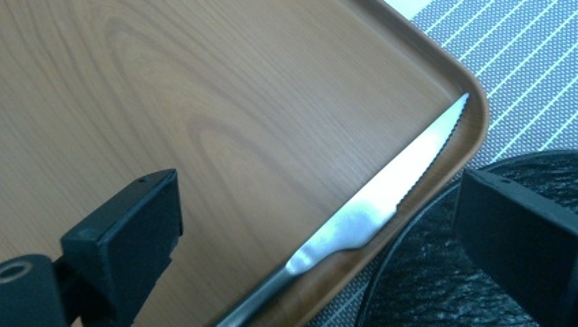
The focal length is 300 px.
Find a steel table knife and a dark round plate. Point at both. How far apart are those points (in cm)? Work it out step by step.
Steel table knife: pixel (371, 213), depth: about 14.7 cm
Dark round plate: pixel (438, 273), depth: about 13.0 cm
Gap in the image plane: about 3.5 cm
Depth gap = 14.7 - 13.0 = 1.7 cm
Distance = sqrt(gap in the image plane^2 + depth gap^2) = sqrt(3.5^2 + 1.7^2) = 3.9 cm
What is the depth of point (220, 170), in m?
0.159
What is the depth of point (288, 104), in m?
0.166
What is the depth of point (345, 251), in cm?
14.6
